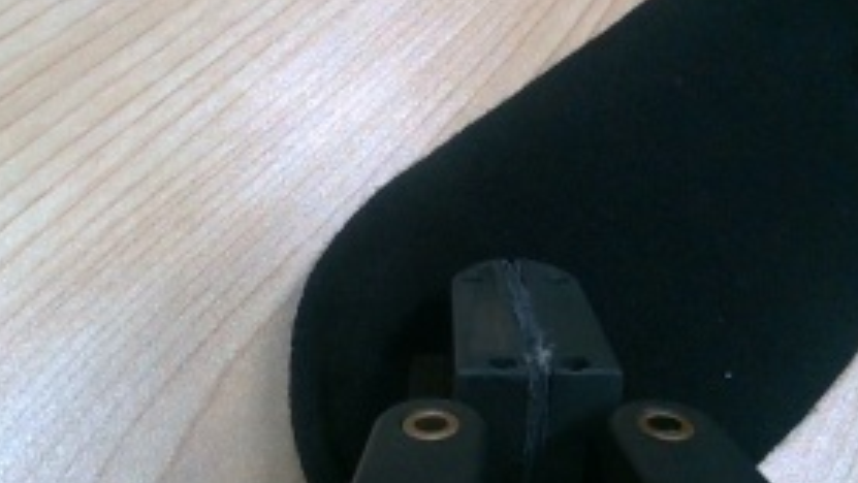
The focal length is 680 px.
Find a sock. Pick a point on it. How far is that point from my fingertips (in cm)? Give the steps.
Where the fingertips would meet: pixel (503, 342), depth ~ 11.4 cm
Sock: pixel (738, 165), depth ~ 13.5 cm
Forward = object depth - fingertip depth = 13.5 - 11.4 = 2.1 cm
Right of the fingertips ~ 4.9 cm
Down from the fingertips ~ -3.4 cm
Straight-line distance = sqrt(forward**2 + right**2 + down**2) = sqrt(2.1**2 + 4.9**2 + (-3.4)**2) = 6.3 cm
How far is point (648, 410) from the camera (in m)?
0.075
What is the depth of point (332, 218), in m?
0.120
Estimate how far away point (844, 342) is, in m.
0.123
